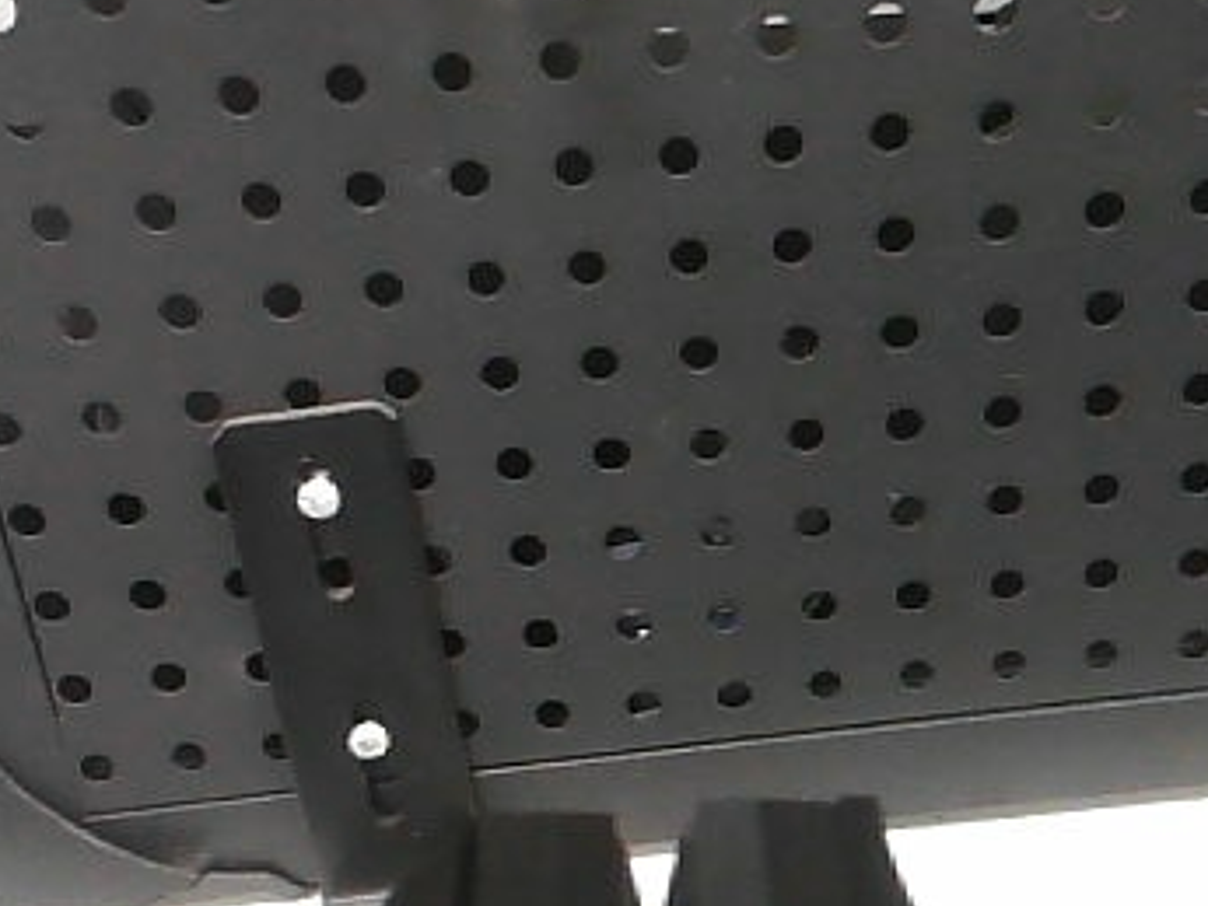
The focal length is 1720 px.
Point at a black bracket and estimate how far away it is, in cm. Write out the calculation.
Pixel: (327, 522)
Edge pixels: (266, 666), (440, 624)
Apparent size = √((440 − 266)² + (666 − 624)²) = 179 px
True size ≈ 3.0 cm
Distance from the camera = focal length × true size ÷ apparent size = 1720 × 3.0 ÷ 179 = 28.8 cm
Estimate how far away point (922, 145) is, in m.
0.262
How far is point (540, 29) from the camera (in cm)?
25.2
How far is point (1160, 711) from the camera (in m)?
0.305
